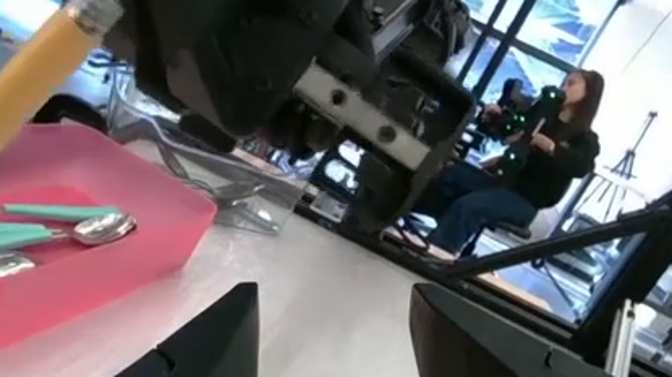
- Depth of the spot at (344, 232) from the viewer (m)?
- approx. 0.781 m
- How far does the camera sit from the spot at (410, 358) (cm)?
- approx. 54.1 cm
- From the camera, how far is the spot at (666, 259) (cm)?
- approx. 73.5 cm
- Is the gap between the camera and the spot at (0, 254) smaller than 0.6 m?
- yes
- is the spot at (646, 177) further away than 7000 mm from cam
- no
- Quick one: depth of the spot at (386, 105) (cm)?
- approx. 18.9 cm
